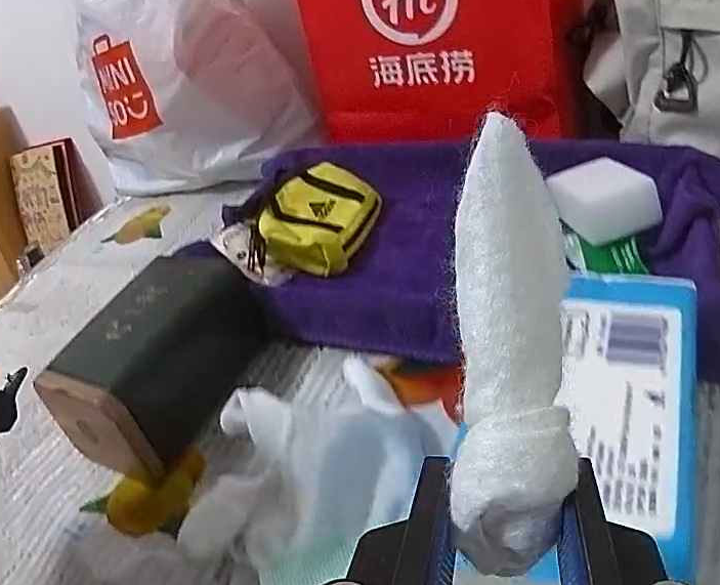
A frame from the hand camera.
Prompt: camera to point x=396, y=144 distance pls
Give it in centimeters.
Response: 51.6

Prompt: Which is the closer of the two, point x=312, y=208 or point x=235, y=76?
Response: point x=312, y=208

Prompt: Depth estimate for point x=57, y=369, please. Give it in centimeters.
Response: 32.1

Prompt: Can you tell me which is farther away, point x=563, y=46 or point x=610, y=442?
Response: point x=563, y=46

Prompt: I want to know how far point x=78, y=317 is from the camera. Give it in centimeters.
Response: 49.0

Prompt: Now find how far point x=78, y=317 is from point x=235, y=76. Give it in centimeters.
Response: 25.0

